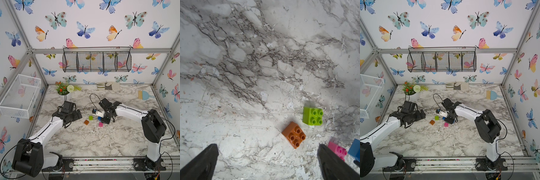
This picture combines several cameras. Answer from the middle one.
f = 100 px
| the orange brick @ (294, 135) lateral offset from jaws (metres; use signs: + is right) | 0.051 |
| remaining stroke from the jaw tips to the orange brick @ (294, 135) (metres) | 0.070 |
